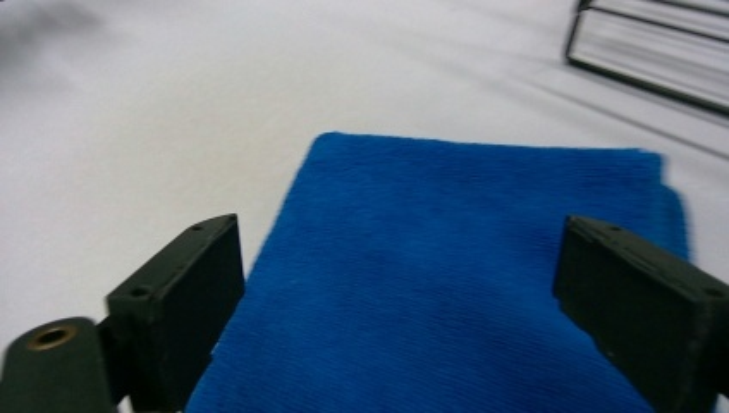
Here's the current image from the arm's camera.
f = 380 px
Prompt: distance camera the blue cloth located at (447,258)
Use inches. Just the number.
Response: 5.6

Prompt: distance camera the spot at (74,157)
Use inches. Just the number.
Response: 8.9

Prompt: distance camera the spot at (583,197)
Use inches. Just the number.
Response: 5.5

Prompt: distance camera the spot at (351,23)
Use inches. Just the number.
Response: 10.4

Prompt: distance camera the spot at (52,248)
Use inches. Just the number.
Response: 7.4

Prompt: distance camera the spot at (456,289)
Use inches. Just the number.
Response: 5.3

